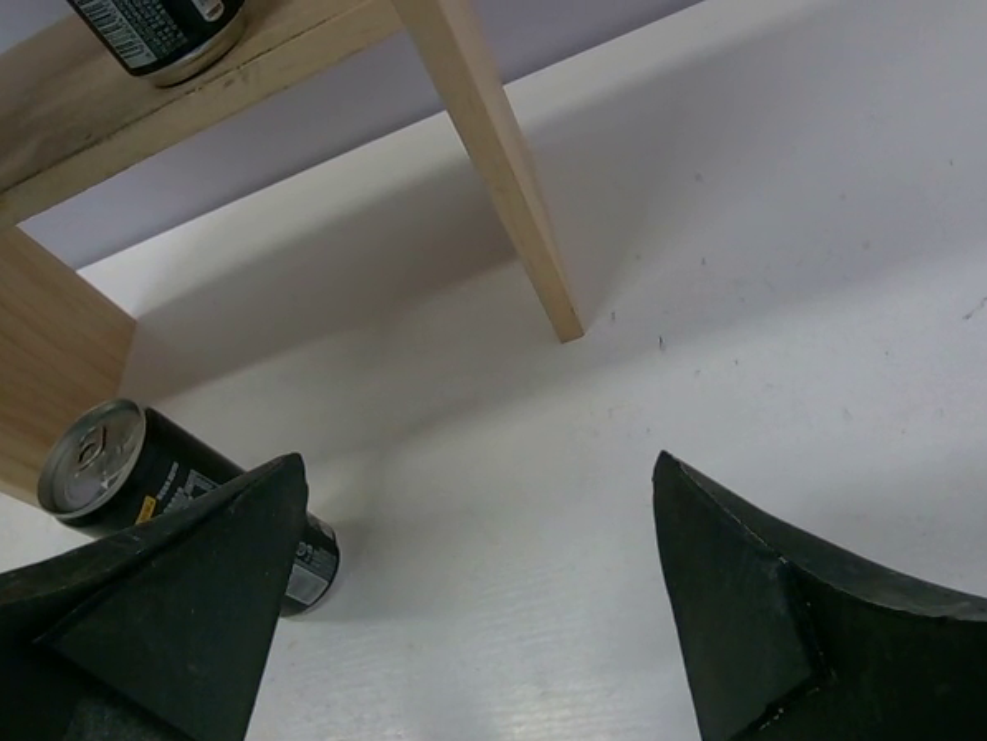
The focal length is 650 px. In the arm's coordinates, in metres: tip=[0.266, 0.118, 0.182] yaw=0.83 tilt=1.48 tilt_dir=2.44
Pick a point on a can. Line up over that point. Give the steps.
Can: at (124, 467)
Where the gripper would land: (647, 647)
Gap right in the image ≈ -0.164 m
Gap up in the image ≈ 0.048 m
Image right, in the arm's axes = (cos(yaw), sin(yaw)) = (cos(0.83), sin(0.83)) = (0.675, 0.738)
Image up, in the arm's axes = (-sin(yaw), cos(yaw)) = (-0.738, 0.675)
Move = gap right × image right + gap up × image up = -0.164 × (0.675, 0.738) + 0.048 × (-0.738, 0.675) = (-0.146, -0.089) m
Target = tip + move = (0.266, 0.118) + (-0.146, -0.089) = (0.120, 0.029) m
Length of the move = √((-0.146)² + (-0.089)²) = 0.171 m
Lined up before moving (within 0.02 m)? 0.171 ≥ 0.02, so no
